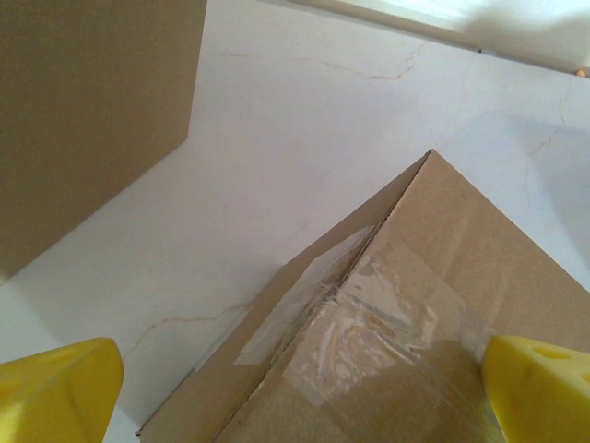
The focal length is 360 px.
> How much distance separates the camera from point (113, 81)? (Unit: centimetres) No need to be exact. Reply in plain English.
In this image, the depth of point (113, 81) is roughly 15 centimeters.
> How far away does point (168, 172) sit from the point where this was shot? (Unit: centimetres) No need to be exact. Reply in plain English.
From the lens, point (168, 172) is about 26 centimeters away.
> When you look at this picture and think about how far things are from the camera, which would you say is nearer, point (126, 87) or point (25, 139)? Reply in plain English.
In the depth comparison of point (126, 87) and point (25, 139), the closer one is point (25, 139).
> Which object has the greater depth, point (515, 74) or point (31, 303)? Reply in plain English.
Checking point (515, 74) against point (31, 303), the farther from the camera turns out to be point (515, 74).
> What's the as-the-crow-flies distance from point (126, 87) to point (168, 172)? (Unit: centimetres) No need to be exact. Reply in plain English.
Between point (126, 87) and point (168, 172), the distance is 10 centimeters.
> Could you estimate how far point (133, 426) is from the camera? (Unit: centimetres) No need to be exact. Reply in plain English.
The camera's distance to point (133, 426) comes out to 20 centimeters.
